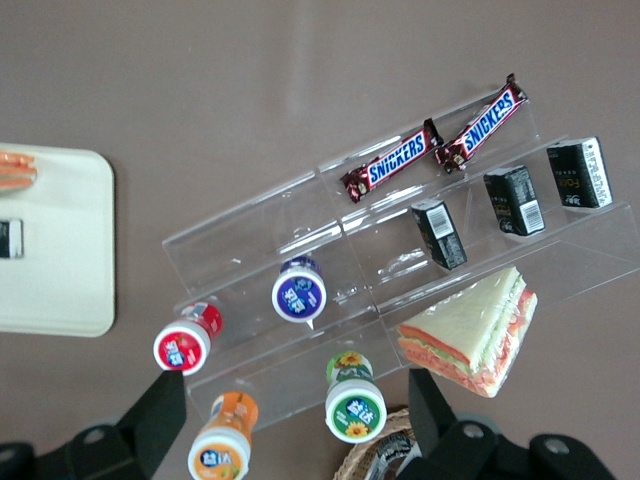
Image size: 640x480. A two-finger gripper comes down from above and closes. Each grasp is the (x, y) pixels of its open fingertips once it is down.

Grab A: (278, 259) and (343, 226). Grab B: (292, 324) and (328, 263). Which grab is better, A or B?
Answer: B

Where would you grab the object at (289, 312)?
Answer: [[265, 283], [333, 294]]

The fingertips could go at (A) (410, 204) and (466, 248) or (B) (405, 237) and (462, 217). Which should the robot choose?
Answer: B

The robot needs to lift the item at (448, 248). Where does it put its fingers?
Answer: [[415, 241], [455, 222]]

